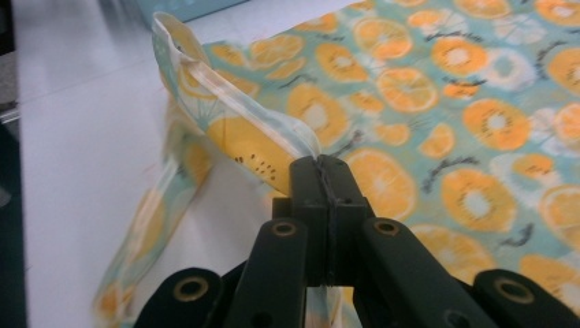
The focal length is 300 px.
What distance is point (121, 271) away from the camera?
0.165 metres

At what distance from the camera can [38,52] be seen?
0.925 feet

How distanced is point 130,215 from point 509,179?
0.257 meters

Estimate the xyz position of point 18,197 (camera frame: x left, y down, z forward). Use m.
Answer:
(0.192, 0.024, 0.209)

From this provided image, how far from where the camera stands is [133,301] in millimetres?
168

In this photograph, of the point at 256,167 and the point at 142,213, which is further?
the point at 142,213

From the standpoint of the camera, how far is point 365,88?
242 mm

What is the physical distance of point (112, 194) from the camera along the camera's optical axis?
20.8 centimetres

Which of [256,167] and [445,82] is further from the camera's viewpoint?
[445,82]

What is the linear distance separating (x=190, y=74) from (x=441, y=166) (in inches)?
6.69

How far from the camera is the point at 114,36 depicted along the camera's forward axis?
0.290 m

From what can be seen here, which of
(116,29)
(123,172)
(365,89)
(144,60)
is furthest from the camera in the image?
(116,29)

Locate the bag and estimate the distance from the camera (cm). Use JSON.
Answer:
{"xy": [443, 123], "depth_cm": 22.3}

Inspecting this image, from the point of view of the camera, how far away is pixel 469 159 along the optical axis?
0.207 metres

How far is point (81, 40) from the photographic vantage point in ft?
0.947

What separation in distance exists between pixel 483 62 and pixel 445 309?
27.3cm

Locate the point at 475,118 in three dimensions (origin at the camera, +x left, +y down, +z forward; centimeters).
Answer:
(-14.2, -3.5, 22.6)

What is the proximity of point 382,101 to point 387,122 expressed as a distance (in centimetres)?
2.1
